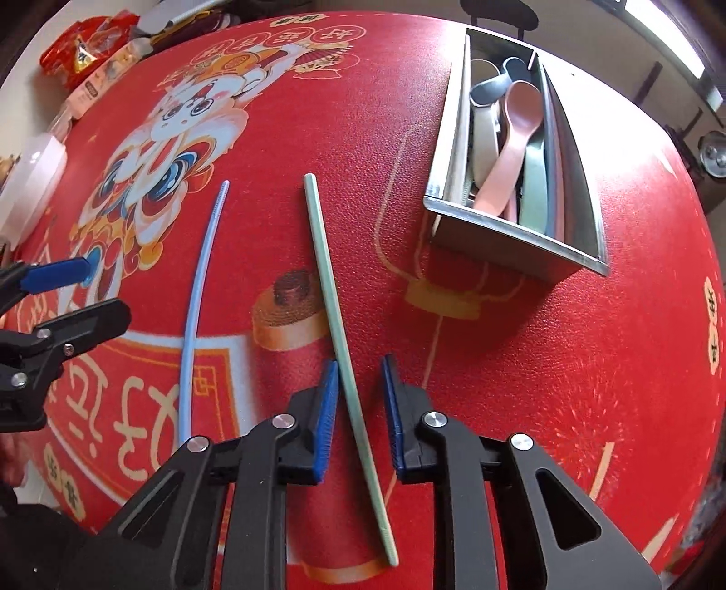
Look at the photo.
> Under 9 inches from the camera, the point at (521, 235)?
yes
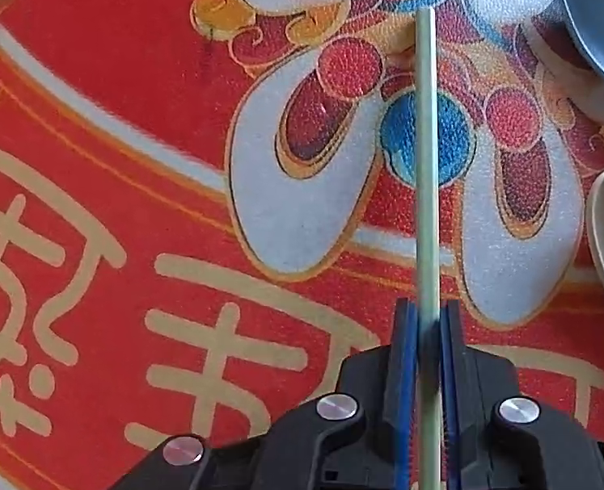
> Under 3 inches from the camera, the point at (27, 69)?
no
